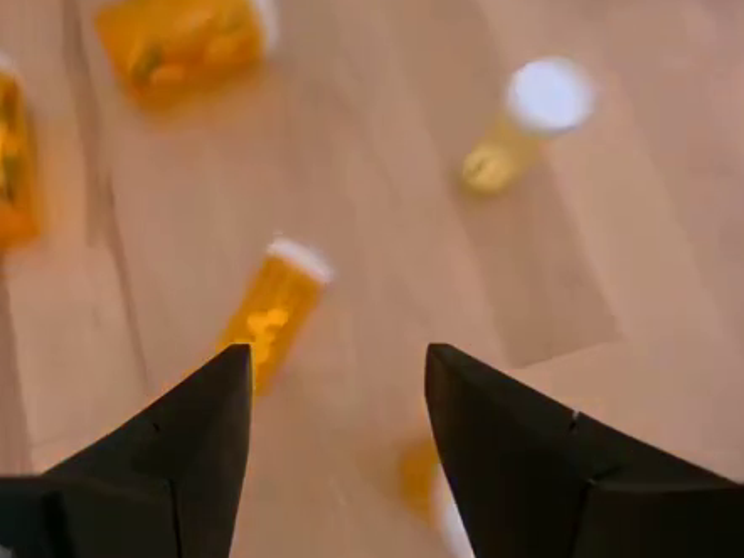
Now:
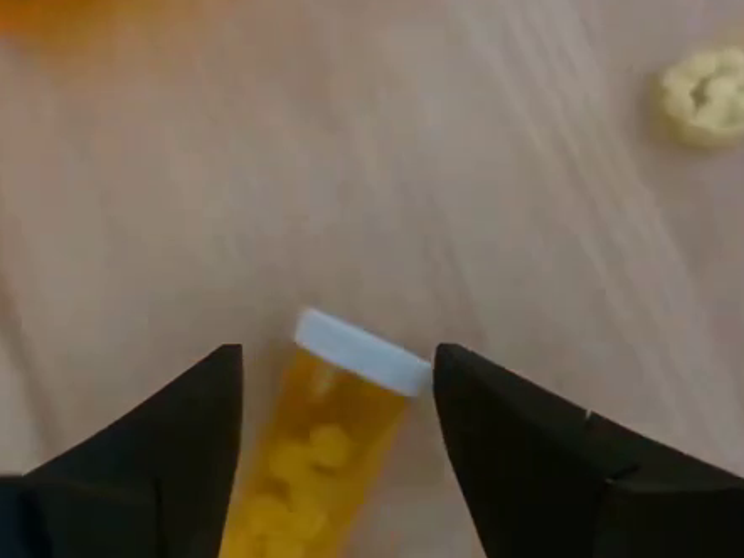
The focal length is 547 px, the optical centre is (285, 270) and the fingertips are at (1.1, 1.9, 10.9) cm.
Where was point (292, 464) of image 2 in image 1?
[256, 326]
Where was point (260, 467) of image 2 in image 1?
[240, 322]
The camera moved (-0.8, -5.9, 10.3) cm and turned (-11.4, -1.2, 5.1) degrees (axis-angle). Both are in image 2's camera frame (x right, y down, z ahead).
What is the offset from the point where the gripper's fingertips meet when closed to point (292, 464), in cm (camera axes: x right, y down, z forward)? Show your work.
Match in image 1: (256, 326)
Lens distortion: small
With the camera's turn undone = (256, 326) rotated by (11.4, 1.2, -5.1) degrees = (268, 219)
Disparity in y = 219 − 464 = -245 px
Pixels from centre = 219 − 270 = -51 px
Depth = (focal length × move down − pixels from centre × move ahead) / disparity = (547 × (-5.9) − (-51) × 10.3) / (-245) = (-3227.3 − (-525.3)) / (-245) = -2702 / (-245) = 11.0 cm
Right of the camera = (x − centre x) × depth / focal length = (292 − 285) × 11.0 / 547 = 0.1 cm
Down from the camera = (y − centre y) × depth / focal length = (464 − 270) × 11.0 / 547 = 3.9 cm
Offset = (right, down, depth) − fingertips = (0.1, 3.9, 11.0) − (1.1, 1.9, 10.9) = (-1.0, 2.0, 0.1) cm
If I closed now, would that point be between the fingertips? no
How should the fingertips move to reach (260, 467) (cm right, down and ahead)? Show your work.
Match in image 1: (240, 322)
Lens distortion: small
With the camera's turn undone = (240, 322) rotated by (11.4, 1.2, -5.1) degrees = (251, 216)
Disparity in y = 216 − 467 = -251 px
Pixels from centre = 216 − 270 = -54 px
Depth = (focal length × move down − pixels from centre × move ahead) / disparity = (547 × (-5.9) − (-54) × 10.3) / (-251) = (-3227.3 − (-556.2)) / (-251) = -2671.1 / (-251) = 10.6 cm
Right of the camera = (x − centre x) × depth / focal length = (260 − 285) × 10.6 / 547 = -0.5 cm
Down from the camera = (y − centre y) × depth / focal length = (467 − 270) × 10.6 / 547 = 3.8 cm
Offset = (right, down, depth) − fingertips = (-0.5, 3.8, 10.6) − (1.1, 1.9, 10.9) = (-1.6, 1.9, -0.3) cm
If I closed now, would that point be between the fingertips? maybe
